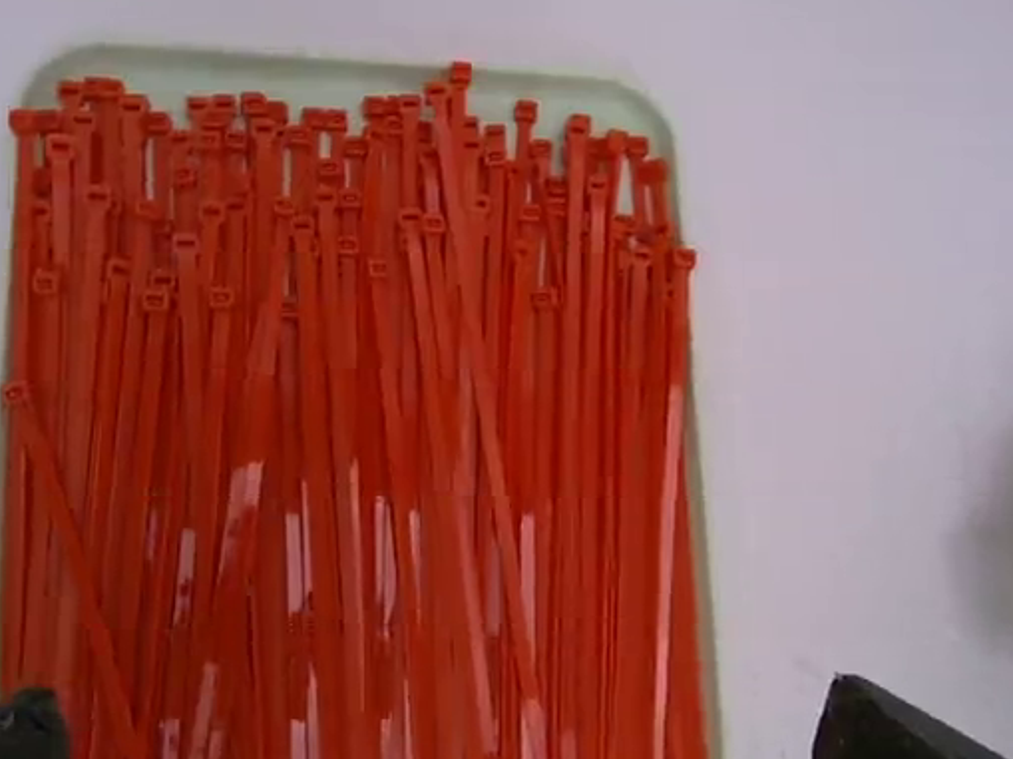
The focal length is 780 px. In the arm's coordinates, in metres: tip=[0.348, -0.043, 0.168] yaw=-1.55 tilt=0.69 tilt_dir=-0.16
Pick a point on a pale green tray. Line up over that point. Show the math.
Pale green tray: pixel (347, 64)
Going straight down, the gripper lands at: (369, 652)
Error right in the picture ≈ -0.012 m
Error up in the picture ≈ 0.237 m
Picture right, in the arm's axes = (cos(yaw), sin(yaw)) = (cos(-1.55), sin(-1.55)) = (0.021, -1.000)
Picture up, in the arm's axes = (-sin(yaw), cos(yaw)) = (1.000, 0.021)
Move = error right · picture right + error up · picture up = -0.012 · (0.021, -1.000) + 0.237 · (1.000, 0.021) = (0.237, 0.017) m
New position = tip + move = (0.348, -0.043) + (0.237, 0.017) = (0.585, -0.026) m
Length of the move = √(0.237² + 0.017²) = 0.238 m
Lined up to begin with (within 0.02 m)? 0.238 ≥ 0.02, so no
